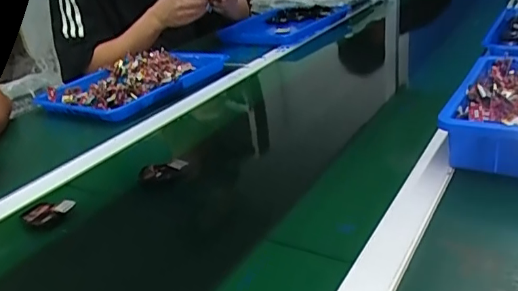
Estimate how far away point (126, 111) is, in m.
0.927
